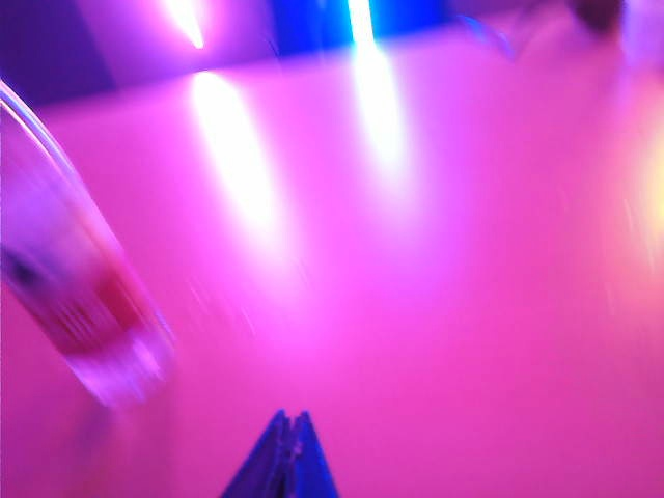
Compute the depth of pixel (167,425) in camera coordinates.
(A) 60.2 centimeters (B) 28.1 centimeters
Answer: B
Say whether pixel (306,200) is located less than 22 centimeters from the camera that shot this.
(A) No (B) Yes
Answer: A
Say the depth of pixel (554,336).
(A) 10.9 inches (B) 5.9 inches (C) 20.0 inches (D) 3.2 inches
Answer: A
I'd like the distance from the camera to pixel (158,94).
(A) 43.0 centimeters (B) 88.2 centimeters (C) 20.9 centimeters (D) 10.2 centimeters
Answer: B
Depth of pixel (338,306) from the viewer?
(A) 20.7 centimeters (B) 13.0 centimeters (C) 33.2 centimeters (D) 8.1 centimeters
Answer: C
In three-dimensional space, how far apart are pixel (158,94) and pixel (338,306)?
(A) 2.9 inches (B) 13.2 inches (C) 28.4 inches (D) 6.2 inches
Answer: C
